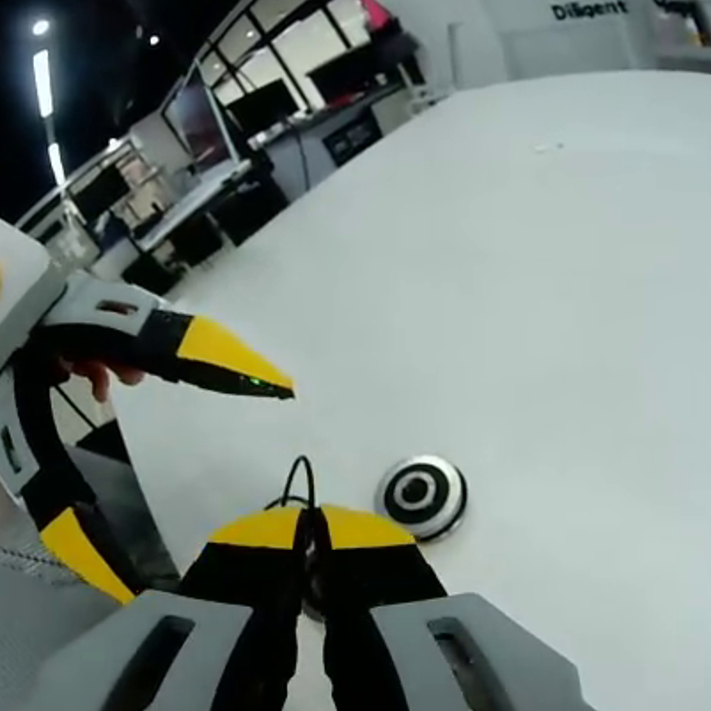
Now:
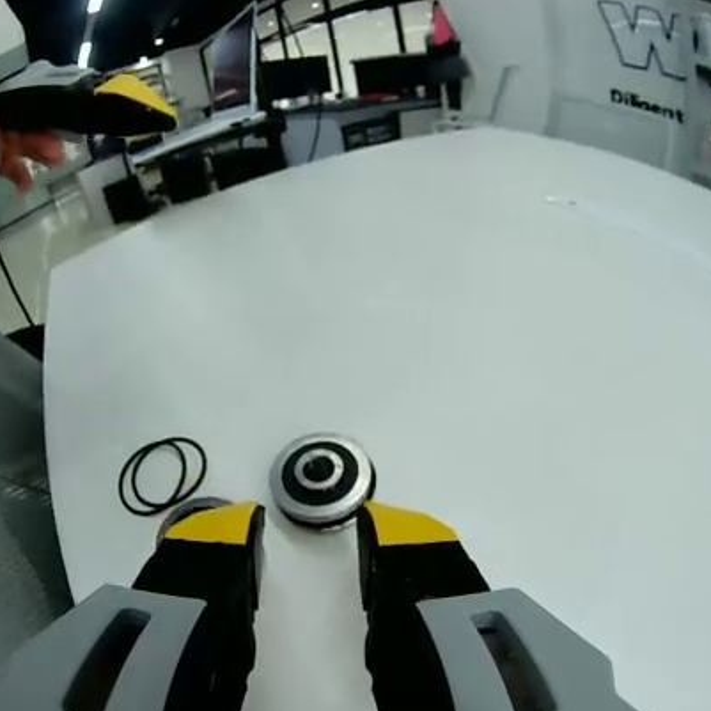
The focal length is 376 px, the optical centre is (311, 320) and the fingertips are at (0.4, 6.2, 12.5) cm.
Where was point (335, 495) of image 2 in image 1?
[435, 509]
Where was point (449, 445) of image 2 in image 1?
[521, 433]
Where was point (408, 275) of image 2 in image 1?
[436, 278]
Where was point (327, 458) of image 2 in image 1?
[419, 479]
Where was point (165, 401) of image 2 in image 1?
[258, 466]
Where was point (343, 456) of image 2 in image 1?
[432, 473]
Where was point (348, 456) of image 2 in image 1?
[437, 472]
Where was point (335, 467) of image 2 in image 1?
[429, 484]
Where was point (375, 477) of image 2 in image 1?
[464, 484]
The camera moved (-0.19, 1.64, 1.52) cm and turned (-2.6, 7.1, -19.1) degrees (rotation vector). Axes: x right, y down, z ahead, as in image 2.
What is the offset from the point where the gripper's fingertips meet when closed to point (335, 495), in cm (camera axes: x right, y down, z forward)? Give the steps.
Match in image 1: (435, 509)
Lens distortion: too large to triangulate
Depth by eye: about 13.1 cm
Right of the camera: about 0.9 cm
Down from the camera: about 6.6 cm
Offset = (right, down, depth) - fingertips = (0.9, 6.6, 13.1) - (0.4, 6.2, 12.5) = (0.5, 0.4, 0.6) cm
Between the fingers? maybe
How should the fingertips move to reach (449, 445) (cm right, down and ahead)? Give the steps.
Match in image 1: (521, 433)
Lens distortion: too large to triangulate
Depth by eye: about 16.2 cm
Right of the camera: about 6.5 cm
Down from the camera: about 5.9 cm
Offset = (right, down, depth) - fingertips = (6.5, 5.9, 16.2) - (0.4, 6.2, 12.5) = (6.1, -0.3, 3.7) cm
Between the fingers? no
